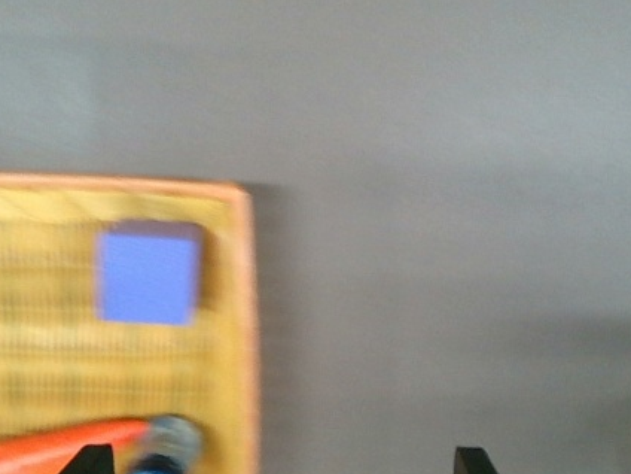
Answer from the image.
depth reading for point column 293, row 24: 43.8 cm
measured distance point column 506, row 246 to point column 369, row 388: 16.6 cm
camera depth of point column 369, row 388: 48.8 cm
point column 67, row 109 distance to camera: 43.2 cm
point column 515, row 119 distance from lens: 46.5 cm
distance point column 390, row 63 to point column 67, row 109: 24.5 cm
